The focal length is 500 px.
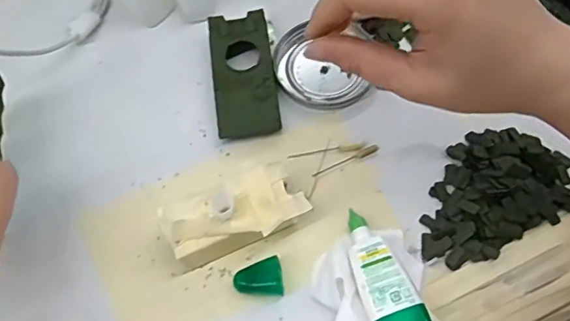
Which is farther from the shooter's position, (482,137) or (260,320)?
(482,137)

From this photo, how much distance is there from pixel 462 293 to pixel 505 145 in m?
0.11

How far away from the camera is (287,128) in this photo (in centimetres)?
37.1

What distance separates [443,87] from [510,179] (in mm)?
123

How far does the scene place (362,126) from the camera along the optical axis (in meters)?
0.37

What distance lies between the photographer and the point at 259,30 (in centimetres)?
38.9

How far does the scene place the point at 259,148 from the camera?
365mm

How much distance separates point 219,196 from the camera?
317 mm

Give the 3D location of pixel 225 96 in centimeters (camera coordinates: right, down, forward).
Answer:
(-4.4, -4.7, 37.3)

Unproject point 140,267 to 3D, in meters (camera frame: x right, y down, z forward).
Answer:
(-0.096, 0.071, 0.336)

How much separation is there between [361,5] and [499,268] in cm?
19.1

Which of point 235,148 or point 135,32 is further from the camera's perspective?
point 135,32

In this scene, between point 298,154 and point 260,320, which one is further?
point 298,154

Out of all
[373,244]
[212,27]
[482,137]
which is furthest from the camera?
[212,27]

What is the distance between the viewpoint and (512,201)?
1.054 ft

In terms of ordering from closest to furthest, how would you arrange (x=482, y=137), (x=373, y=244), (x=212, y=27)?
1. (x=373, y=244)
2. (x=482, y=137)
3. (x=212, y=27)

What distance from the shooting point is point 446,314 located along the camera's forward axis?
0.31 m

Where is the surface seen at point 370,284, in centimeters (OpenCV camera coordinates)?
(5.0, 7.3, 29.7)

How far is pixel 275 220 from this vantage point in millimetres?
307

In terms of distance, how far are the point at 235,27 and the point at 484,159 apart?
208mm

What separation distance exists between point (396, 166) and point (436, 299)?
9.3 centimetres

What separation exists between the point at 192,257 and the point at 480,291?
179mm

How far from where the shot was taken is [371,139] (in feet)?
1.19
